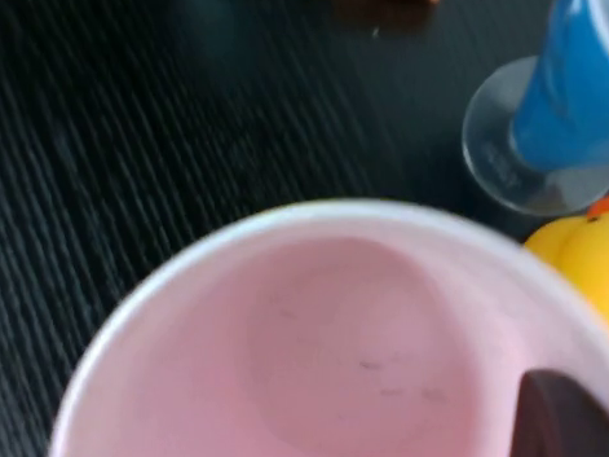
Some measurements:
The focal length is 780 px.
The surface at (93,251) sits 287 millimeters from the camera.
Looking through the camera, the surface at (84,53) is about 295 millimeters away.
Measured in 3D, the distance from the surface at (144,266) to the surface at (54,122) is 65 millimeters.
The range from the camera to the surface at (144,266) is 286 millimeters.
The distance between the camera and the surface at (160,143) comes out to 291 millimeters.
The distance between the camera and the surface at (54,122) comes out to 292 millimeters.
